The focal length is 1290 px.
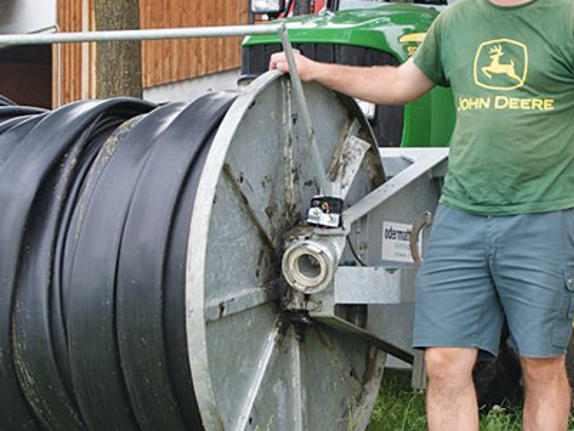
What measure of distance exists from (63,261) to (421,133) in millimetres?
1893

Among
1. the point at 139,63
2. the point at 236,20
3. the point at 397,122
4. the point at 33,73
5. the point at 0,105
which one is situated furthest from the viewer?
the point at 33,73

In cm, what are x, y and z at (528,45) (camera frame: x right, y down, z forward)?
(67, -47, 354)

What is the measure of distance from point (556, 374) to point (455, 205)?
0.55 meters

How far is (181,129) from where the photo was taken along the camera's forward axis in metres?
3.56

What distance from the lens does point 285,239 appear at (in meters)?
3.73

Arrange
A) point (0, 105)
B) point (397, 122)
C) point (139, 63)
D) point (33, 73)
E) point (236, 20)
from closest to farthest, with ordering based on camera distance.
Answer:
point (0, 105)
point (397, 122)
point (139, 63)
point (236, 20)
point (33, 73)

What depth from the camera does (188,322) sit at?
3.25 meters

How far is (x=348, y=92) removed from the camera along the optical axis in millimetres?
3874

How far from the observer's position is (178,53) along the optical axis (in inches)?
577

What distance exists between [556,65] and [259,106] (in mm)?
832

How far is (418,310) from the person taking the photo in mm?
3681

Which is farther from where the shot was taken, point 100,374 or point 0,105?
point 0,105

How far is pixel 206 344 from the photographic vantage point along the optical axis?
329cm

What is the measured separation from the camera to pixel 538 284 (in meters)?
3.51

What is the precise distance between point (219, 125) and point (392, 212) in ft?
2.75

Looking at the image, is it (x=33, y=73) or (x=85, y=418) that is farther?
(x=33, y=73)

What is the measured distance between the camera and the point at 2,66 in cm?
2081

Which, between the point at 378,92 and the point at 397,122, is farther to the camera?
the point at 397,122

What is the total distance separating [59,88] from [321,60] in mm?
12968

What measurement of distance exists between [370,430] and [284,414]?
0.87 meters

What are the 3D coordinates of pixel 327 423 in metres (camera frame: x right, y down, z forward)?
(0.12, 0.63, 3.95)

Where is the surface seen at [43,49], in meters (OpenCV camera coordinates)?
(-3.72, -2.55, 19.99)
